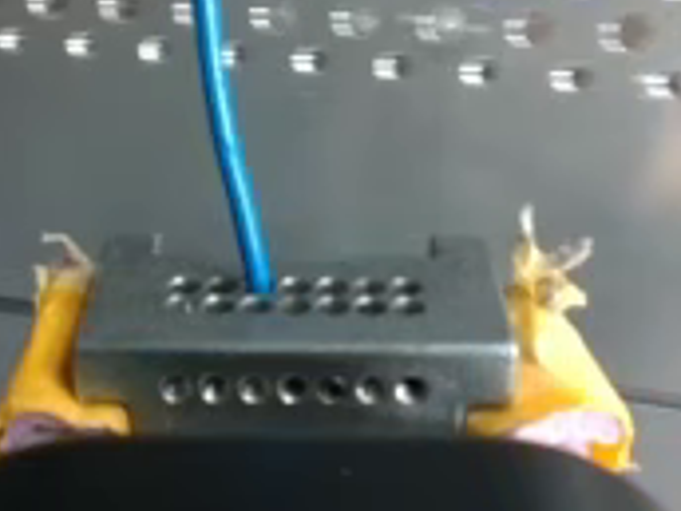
(1) Does the surface at (667, 227) or the small grey metal connector block at (287, 338) sit farther from the camera?
Solution: the surface at (667, 227)
(2) Need the farther of the surface at (53, 140) and the surface at (73, 406) from the camera.
Solution: the surface at (53, 140)
(3) Say the depth of the surface at (671, 37). In cm, please.
Solution: 25cm
(4) From the camera, how far is the surface at (457, 223), in cm?
Solution: 27cm
(5) How far does the camera sit from the surface at (405, 350), in cm?
Solution: 12cm
(6) What's the camera's distance to the surface at (104, 57), in cm?
Solution: 29cm
(7) How far from the small grey metal connector block at (287, 338) is the surface at (53, 140), in cm?
Solution: 20cm
(8) Estimate how far the surface at (671, 37) lies from the surface at (457, 223) in the physical scene. In cm, please.
Solution: 6cm
